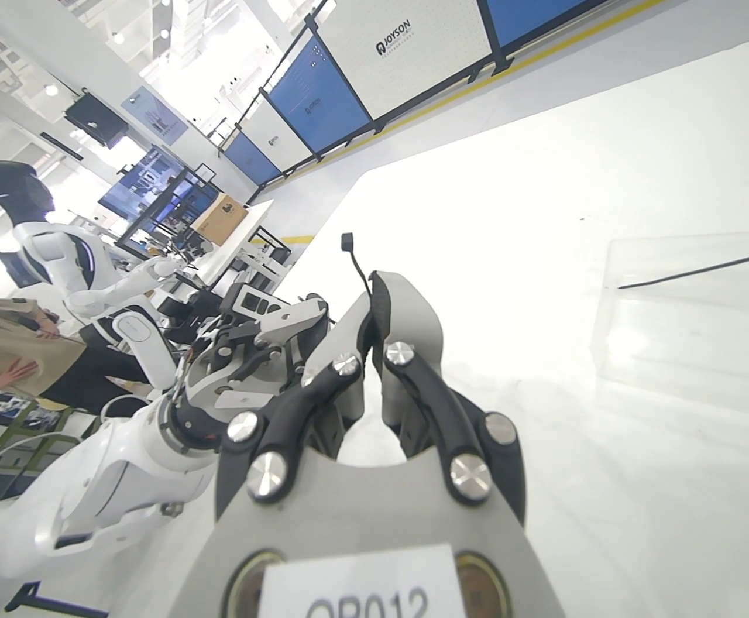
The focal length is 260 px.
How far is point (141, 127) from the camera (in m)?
3.300
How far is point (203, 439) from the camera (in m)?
0.218
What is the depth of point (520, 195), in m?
0.337
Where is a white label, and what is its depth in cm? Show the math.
Pixel: (414, 582)
Opposite edges: (263, 581), (457, 581)
Size in the image = 457 − 263 = 194 px
Physical size ≈ 3.3 cm
Distance from the camera = focal length × physical size ÷ size in the image = 260 × 3.3 ÷ 194 = 4.4 cm
